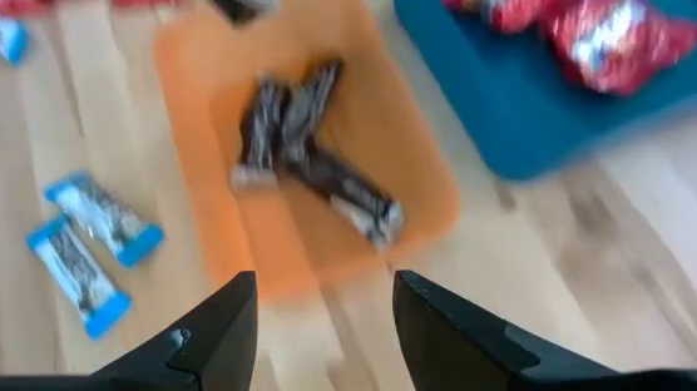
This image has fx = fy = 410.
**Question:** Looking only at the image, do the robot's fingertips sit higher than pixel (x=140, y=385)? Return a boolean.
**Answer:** True.

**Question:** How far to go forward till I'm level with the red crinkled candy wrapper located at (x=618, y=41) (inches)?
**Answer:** 6.9 inches.

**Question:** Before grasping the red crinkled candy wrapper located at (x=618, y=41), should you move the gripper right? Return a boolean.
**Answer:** True

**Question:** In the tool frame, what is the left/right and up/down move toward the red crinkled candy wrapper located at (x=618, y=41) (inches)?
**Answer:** Right: 7.2 inches / up: 2.9 inches.

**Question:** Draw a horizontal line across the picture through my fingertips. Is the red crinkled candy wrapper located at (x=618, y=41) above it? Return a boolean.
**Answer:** True.

